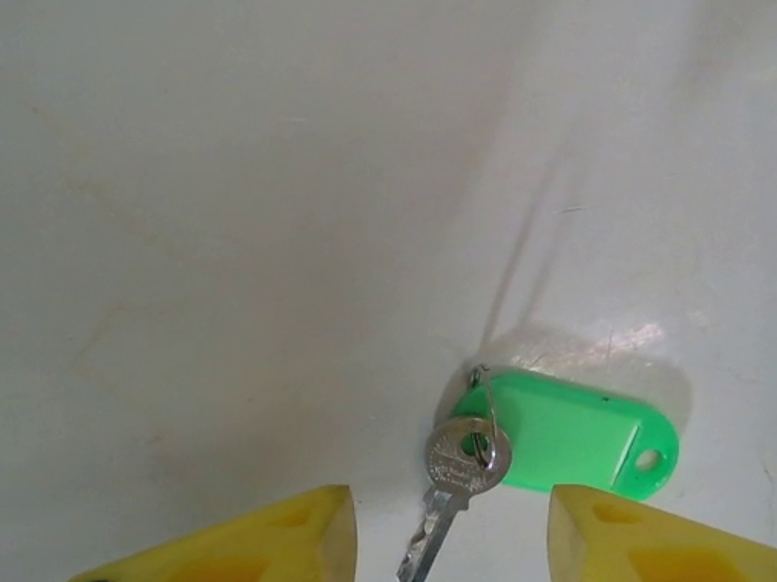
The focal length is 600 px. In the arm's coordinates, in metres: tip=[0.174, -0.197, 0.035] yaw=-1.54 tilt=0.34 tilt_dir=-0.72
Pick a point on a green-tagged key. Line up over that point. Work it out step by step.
Green-tagged key: pixel (564, 438)
Going straight down, the gripper lands at: (429, 464)
Gap right in the picture ~ 0.027 m
Gap up in the picture ~ 0.002 m
Picture right, in the arm's axes = (cos(yaw), sin(yaw)) = (cos(-1.54), sin(-1.54)) = (0.031, -1.000)
Picture up, in the arm's axes = (-sin(yaw), cos(yaw)) = (1.000, 0.031)
Move = gap right * picture right + gap up * picture up = 0.027 * (0.031, -1.000) + 0.002 * (1.000, 0.031) = (0.003, -0.027) m
Goal = tip + move = (0.174, -0.197) + (0.003, -0.027) = (0.177, -0.224) m
Distance to move = sqrt(0.003**2 + (-0.027)**2) = 0.027 m
Lined up to begin with (within 0.02 m)? 0.027 >= 0.02, so no
